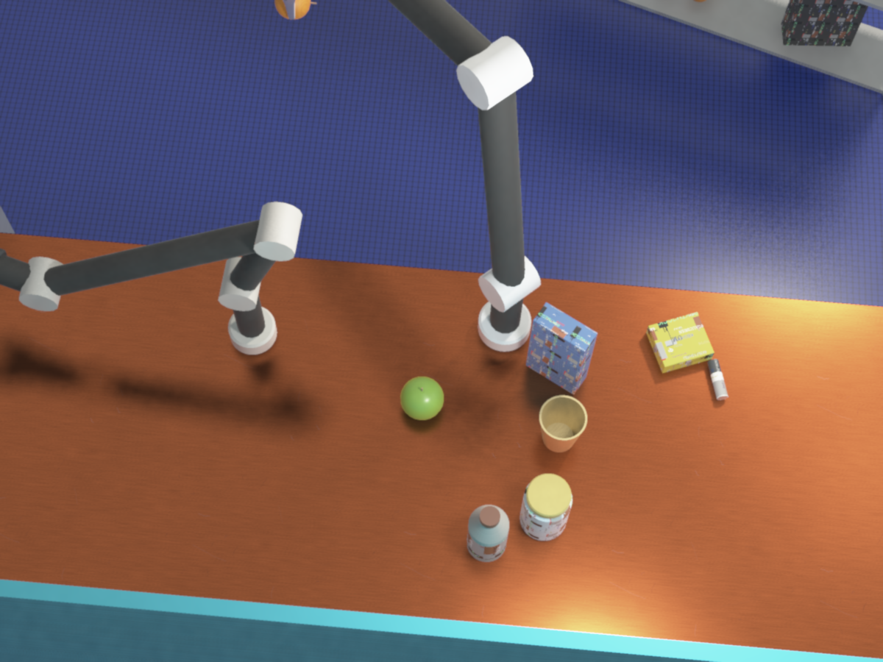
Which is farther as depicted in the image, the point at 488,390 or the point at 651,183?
the point at 651,183

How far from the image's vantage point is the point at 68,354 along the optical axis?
7.866ft

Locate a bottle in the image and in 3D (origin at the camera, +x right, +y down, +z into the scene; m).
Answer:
[487,532], at (0.067, 0.296, 2.162)

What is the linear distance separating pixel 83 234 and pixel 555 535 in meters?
1.464

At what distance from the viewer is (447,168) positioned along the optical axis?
10.870ft

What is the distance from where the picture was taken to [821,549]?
7.467ft

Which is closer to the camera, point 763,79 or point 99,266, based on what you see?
point 99,266

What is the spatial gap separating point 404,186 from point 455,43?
1.440 m

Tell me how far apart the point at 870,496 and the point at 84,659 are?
1.212m

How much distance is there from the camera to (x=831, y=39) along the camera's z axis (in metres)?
3.423

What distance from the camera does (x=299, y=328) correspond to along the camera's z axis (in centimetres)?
242.1

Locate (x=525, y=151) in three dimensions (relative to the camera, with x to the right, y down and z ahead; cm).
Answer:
(19.0, -40.4, 333.3)

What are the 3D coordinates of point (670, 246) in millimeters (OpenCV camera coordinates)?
(502, -185, 3237)

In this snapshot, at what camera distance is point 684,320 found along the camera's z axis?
7.890 feet

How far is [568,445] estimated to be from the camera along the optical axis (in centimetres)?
229.7

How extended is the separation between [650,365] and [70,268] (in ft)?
3.040

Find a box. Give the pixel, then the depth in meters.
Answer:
[680,342], 2.389 meters

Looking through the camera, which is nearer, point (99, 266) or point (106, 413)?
point (99, 266)

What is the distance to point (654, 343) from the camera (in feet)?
7.851
